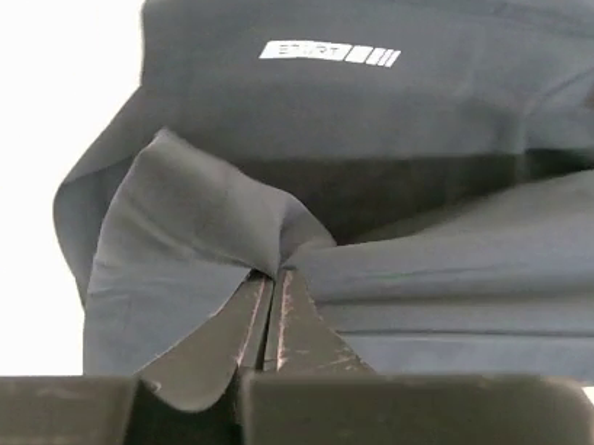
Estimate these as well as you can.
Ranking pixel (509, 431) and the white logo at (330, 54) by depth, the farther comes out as the white logo at (330, 54).
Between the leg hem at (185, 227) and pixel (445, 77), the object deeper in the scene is pixel (445, 77).
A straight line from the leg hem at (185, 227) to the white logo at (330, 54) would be 10.8 cm long.
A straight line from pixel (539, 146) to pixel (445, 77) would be 6.9 cm long.
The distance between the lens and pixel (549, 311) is 26.7 cm.
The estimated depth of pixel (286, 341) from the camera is 9.4 cm.
